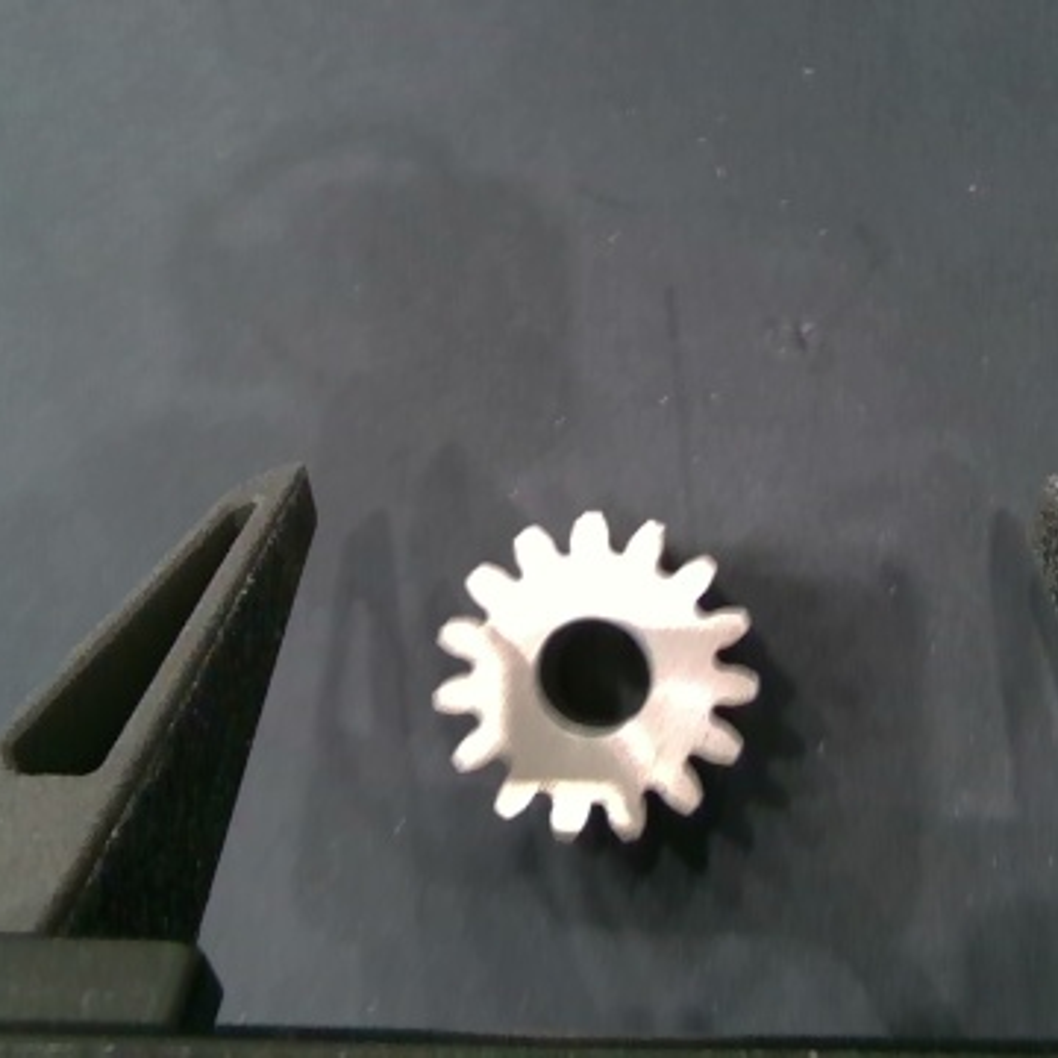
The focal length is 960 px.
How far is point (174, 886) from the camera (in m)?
0.083
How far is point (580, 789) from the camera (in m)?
0.124
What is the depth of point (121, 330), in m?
0.162
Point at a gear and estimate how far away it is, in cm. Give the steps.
Location: (589, 759)
Opposite edges: (582, 826), (609, 542)
Size in pixels = sqrt((609 - 582)**2 + (826 - 542)**2) = 285 px
True size ~ 3.7 cm
Distance from the camera = focal length * true size / size in pixels = 960 * 3.7 / 285 = 12.5 cm
